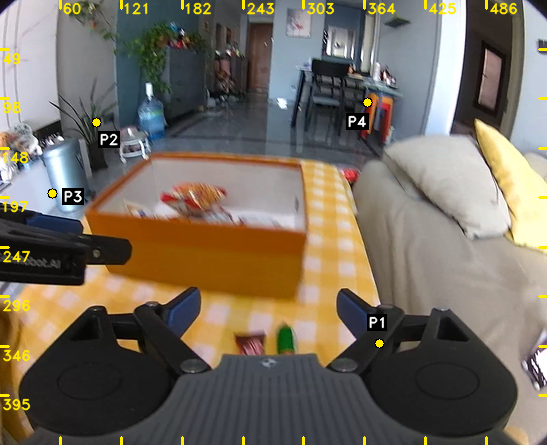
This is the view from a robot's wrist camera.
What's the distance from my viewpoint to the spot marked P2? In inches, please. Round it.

59 inches

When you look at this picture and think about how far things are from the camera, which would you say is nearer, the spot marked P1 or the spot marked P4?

the spot marked P1

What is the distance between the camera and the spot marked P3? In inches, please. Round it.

46 inches

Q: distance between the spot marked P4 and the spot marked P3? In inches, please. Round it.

116 inches

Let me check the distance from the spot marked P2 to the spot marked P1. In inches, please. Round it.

85 inches

